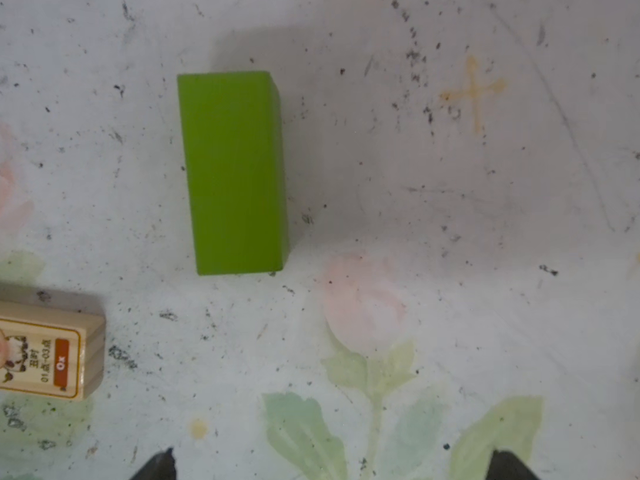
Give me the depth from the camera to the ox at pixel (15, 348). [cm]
15.3 centimeters
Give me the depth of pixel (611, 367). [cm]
16.7 centimeters
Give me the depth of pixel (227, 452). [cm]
17.4 centimeters
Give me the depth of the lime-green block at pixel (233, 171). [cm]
12.9 centimeters
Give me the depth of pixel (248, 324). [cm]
16.6 centimeters
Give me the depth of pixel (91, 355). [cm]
15.8 centimeters
